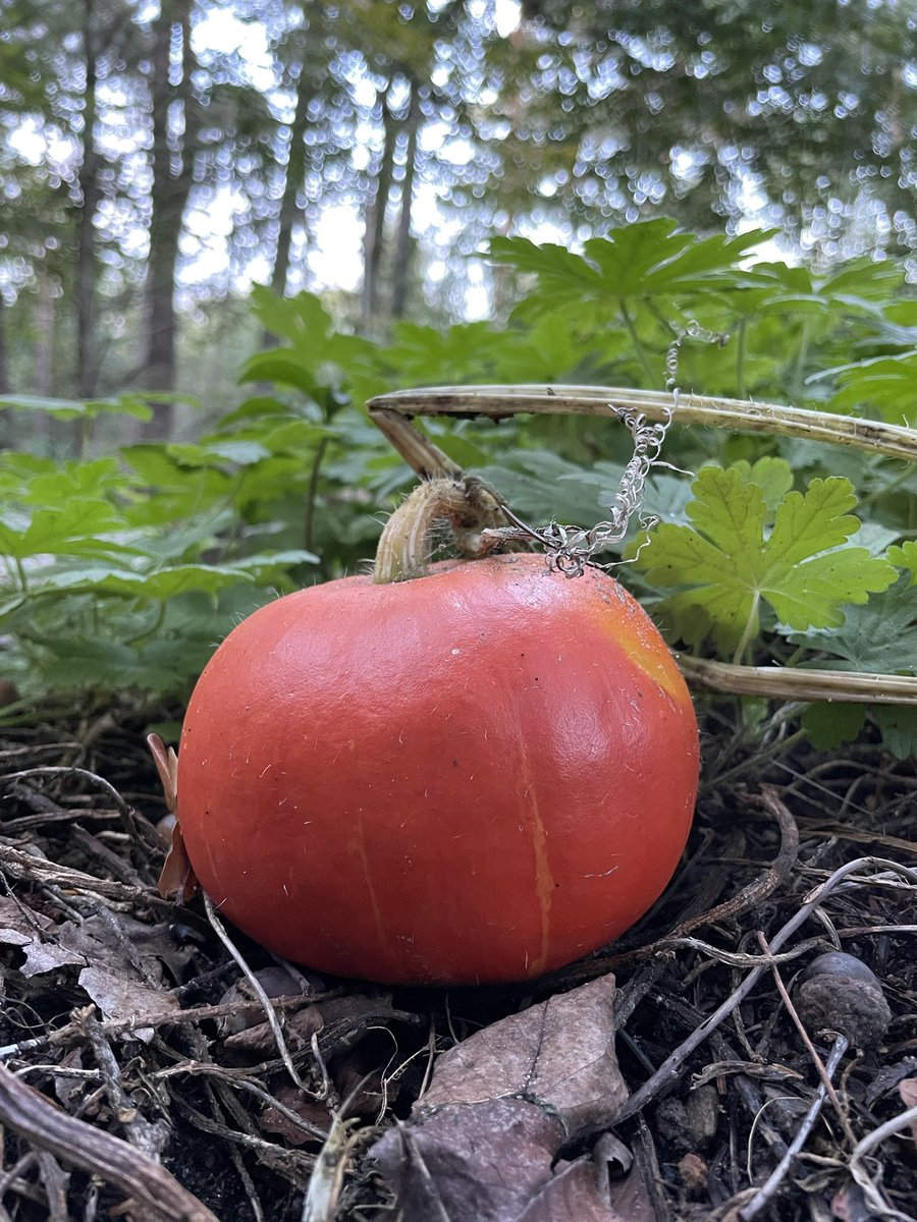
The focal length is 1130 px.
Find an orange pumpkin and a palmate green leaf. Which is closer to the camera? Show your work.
Orange pumpkin: pixel (439, 771), depth ≈ 29.7 cm
Palmate green leaf: pixel (171, 576), depth ≈ 43.2 cm
Depths: 29.7 < 43.2
Closer to the camera: orange pumpkin
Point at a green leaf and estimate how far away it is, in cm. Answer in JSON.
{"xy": [625, 264], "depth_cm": 43.6}
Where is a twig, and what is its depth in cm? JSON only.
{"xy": [258, 995], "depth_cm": 29.6}
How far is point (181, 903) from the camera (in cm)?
35.4
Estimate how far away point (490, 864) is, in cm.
29.8
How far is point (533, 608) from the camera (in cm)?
31.8
